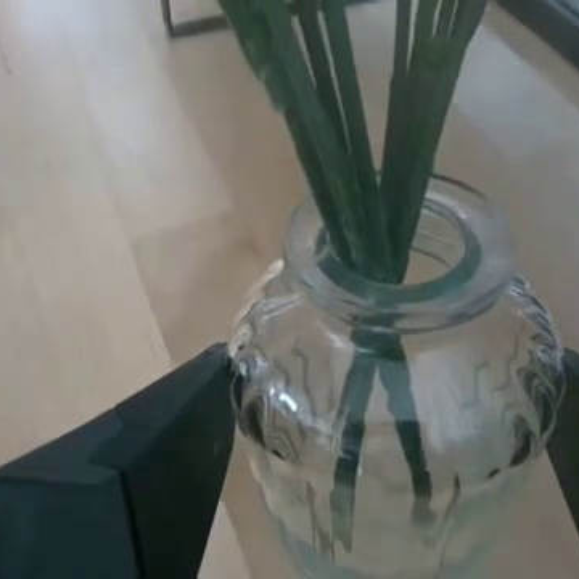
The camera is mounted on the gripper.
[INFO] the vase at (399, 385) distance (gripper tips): 25 millimetres
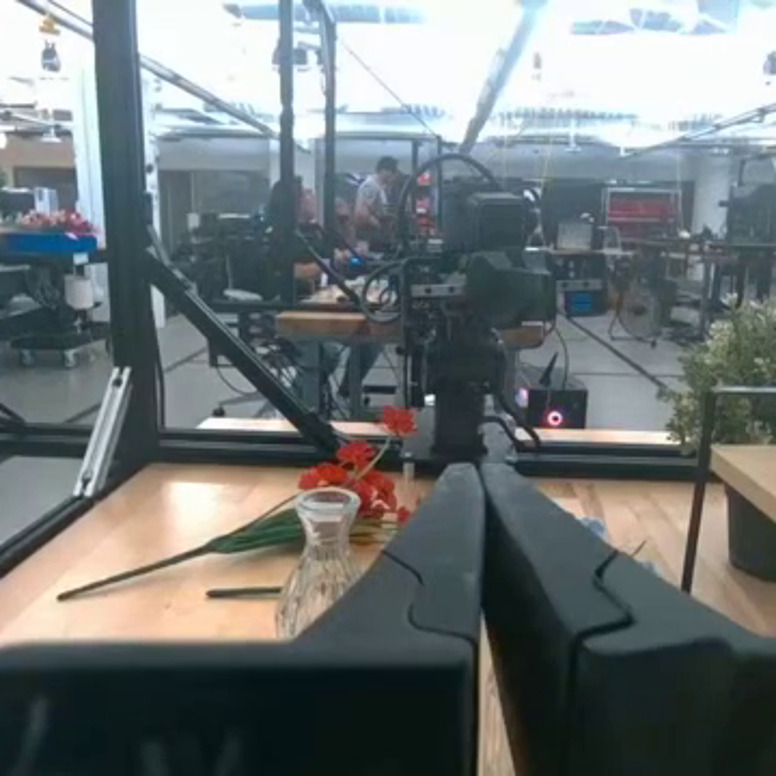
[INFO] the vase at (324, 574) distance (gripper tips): 309 millimetres
